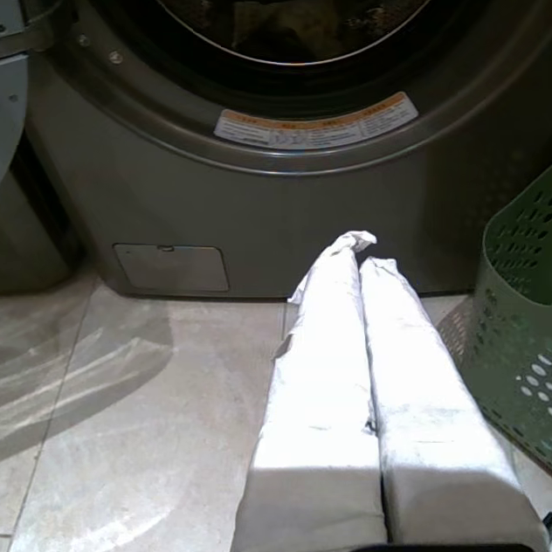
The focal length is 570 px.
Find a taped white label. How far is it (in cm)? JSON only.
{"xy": [256, 131], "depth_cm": 68.8}
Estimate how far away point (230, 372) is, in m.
0.865
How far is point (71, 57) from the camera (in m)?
0.600
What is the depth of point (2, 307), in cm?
93.9
